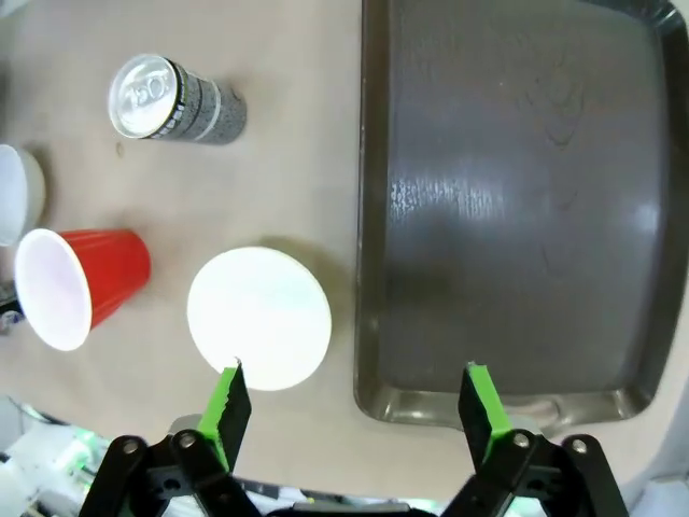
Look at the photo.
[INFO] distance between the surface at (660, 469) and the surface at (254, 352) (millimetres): 483
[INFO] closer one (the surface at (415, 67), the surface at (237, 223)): surface at (415, 67)
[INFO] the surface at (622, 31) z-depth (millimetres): 228
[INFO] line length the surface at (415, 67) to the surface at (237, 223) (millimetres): 191
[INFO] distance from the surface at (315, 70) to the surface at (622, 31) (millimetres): 266
